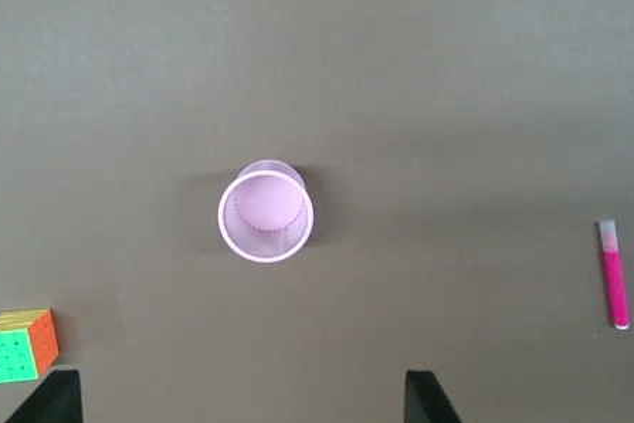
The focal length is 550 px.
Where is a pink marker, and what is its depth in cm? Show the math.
Pixel: (609, 233)
Opposite edges: (607, 220), (621, 328)
Size in the image = sqrt((621 - 607)**2 + (328 - 220)**2) = 109 px
Physical size ~ 13.1 cm
Depth = focal length * physical size / size in the image = 550 * 13.1 / 109 = 66.1 cm
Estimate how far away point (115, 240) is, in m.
0.63
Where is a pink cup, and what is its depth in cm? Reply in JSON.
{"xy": [265, 216], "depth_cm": 61.3}
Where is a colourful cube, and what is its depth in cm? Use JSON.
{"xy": [16, 347], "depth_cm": 59.5}
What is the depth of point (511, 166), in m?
0.61
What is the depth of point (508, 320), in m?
0.64
